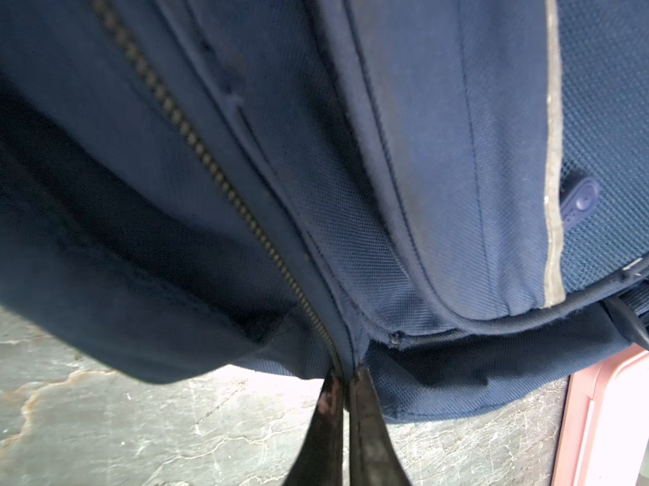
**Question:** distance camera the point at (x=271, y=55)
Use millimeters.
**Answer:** Maybe 63 mm.

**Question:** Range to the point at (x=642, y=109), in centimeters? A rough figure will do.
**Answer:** Looks like 7 cm.

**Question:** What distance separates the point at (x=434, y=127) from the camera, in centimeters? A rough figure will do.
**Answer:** About 6 cm from the camera.

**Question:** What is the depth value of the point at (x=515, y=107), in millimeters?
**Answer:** Around 64 mm.

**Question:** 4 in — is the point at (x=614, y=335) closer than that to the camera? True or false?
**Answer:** False.

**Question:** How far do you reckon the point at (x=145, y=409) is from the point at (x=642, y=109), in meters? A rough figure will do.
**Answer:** Around 0.20 m.

